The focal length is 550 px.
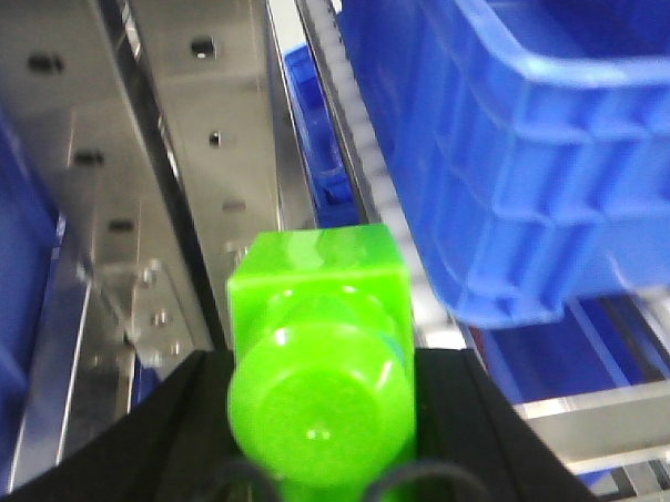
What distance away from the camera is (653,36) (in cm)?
53.6

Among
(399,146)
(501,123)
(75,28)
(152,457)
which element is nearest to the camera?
(152,457)

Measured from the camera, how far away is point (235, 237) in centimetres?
30.6

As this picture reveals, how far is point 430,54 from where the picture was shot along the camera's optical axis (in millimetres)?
301

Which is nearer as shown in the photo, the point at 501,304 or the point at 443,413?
the point at 443,413

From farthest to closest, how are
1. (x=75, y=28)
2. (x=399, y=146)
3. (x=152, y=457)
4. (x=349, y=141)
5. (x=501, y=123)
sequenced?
(x=349, y=141) → (x=399, y=146) → (x=501, y=123) → (x=75, y=28) → (x=152, y=457)

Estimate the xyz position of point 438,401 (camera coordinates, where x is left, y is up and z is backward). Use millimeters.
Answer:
(-17, -25, -91)

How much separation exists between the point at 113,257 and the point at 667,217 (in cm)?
28.5

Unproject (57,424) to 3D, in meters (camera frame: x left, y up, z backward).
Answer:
(0.145, -0.091, -0.289)

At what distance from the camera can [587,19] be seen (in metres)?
0.569

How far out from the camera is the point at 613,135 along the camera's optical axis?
0.225 m

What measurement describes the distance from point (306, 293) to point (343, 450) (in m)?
0.026

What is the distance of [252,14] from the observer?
0.199 m

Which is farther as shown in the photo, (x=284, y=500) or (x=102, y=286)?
(x=102, y=286)

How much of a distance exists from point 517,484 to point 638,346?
1.134 ft

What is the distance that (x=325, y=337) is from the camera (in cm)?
8.4

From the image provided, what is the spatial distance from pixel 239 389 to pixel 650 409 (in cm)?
27.7

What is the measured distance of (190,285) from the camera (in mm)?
337

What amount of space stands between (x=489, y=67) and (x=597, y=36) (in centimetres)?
39.4

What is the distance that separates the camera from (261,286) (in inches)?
3.67

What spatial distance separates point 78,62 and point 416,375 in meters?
0.174

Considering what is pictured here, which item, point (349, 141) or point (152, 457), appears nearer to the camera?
point (152, 457)

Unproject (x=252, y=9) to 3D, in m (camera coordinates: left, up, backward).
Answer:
(0.030, 0.088, -0.198)
